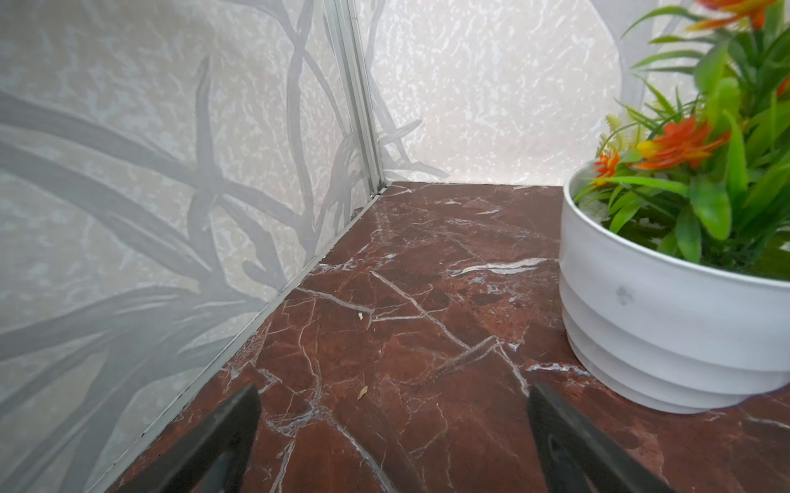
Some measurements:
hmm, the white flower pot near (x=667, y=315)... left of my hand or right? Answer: Right, as far as I can tell.
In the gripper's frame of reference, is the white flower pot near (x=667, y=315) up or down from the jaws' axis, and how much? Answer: Moving 0.8 cm up aligns it.
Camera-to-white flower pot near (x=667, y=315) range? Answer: It's 11.9 cm away.
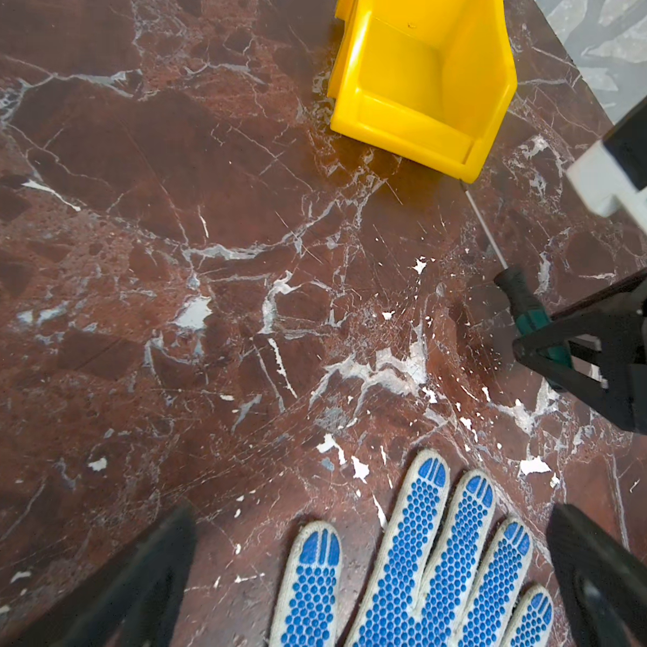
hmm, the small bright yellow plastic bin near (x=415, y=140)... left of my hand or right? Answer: Right, as far as I can tell.
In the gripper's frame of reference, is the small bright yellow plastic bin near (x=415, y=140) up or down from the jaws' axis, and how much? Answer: Moving 7.9 cm up aligns it.
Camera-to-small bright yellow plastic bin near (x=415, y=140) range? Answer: It's 25.8 cm away.
